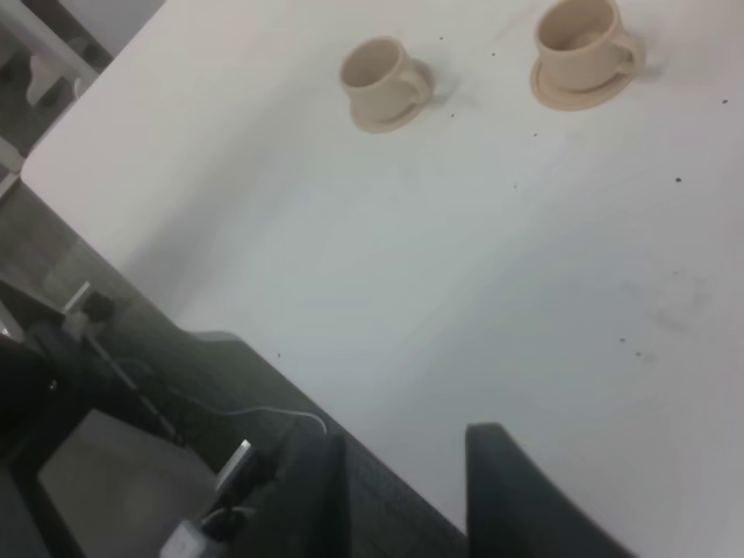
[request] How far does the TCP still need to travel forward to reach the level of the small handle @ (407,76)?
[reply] approximately 0.446 meters
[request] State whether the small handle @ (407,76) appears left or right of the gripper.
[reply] right
